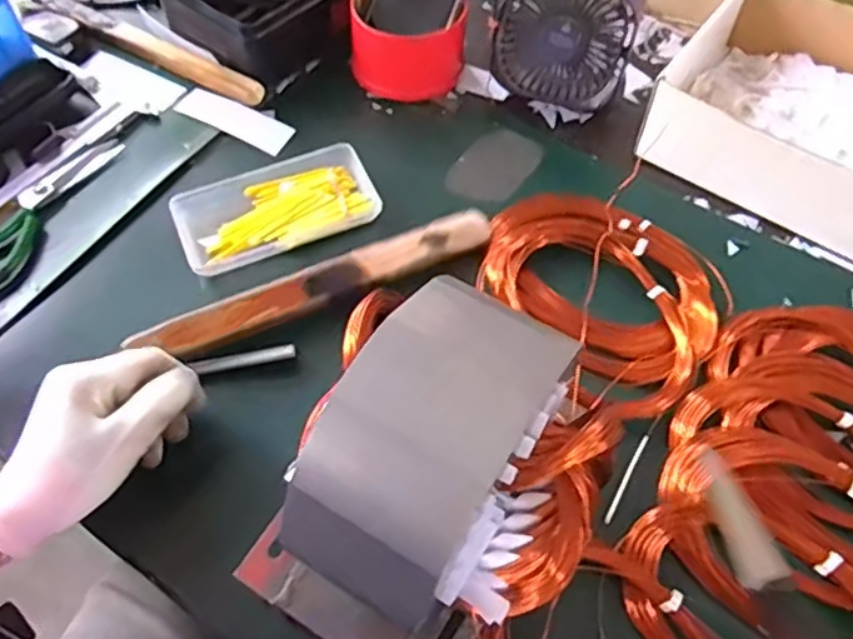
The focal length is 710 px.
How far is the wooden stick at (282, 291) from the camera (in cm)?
51.5
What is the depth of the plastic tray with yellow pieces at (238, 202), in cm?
56.2
